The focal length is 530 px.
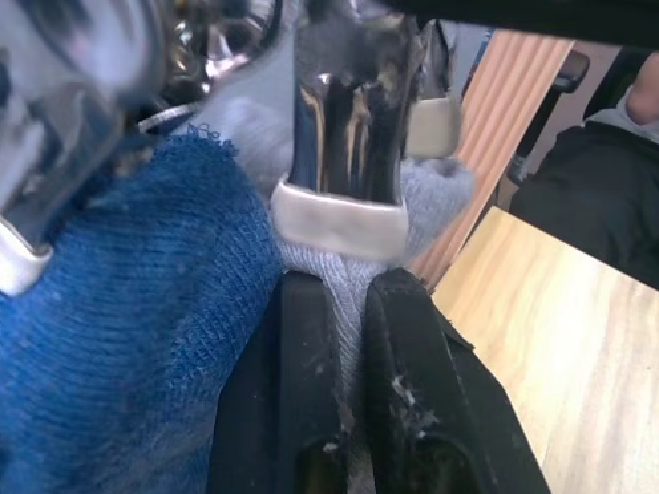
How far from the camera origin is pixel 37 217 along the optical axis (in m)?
0.061

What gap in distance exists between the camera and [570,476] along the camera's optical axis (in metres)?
0.315

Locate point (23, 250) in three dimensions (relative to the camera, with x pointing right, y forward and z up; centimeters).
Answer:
(-3.8, 6.1, 0.0)

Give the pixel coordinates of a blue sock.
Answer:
[73,352]

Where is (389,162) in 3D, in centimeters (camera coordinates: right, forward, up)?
(0.9, 7.9, 1.3)

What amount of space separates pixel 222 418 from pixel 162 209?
3.0cm

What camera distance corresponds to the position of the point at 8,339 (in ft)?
0.209

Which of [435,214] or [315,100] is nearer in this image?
[315,100]

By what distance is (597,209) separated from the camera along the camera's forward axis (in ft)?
3.028

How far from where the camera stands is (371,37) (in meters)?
0.070

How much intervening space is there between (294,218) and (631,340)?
1.401 feet

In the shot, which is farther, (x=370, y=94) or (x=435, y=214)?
(x=435, y=214)

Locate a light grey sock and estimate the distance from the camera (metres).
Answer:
[432,198], 0.114 metres

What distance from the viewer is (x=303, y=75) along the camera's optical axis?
0.072m

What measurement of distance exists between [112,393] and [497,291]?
0.385 m

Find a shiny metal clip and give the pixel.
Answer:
[347,132]

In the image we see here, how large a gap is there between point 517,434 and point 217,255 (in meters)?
0.047

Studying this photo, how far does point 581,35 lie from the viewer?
0.214ft

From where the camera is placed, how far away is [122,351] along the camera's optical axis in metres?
0.067
